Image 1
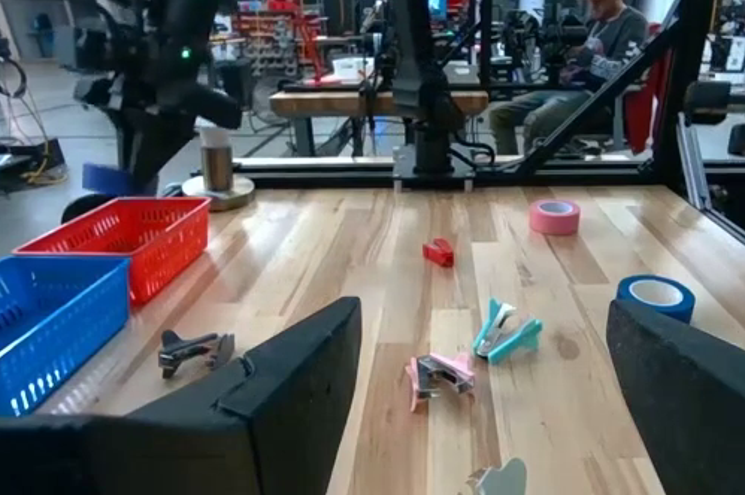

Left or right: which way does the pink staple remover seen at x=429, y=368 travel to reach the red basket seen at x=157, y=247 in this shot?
left
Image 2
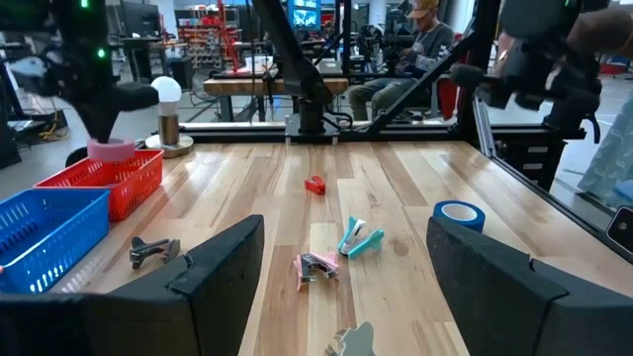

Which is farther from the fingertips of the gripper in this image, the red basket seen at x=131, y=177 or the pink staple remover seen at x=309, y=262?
the red basket
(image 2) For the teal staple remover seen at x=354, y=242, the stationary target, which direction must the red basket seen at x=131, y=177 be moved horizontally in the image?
right
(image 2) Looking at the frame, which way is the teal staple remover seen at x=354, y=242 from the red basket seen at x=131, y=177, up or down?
down
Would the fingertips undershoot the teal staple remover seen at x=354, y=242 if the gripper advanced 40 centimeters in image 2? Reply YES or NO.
NO
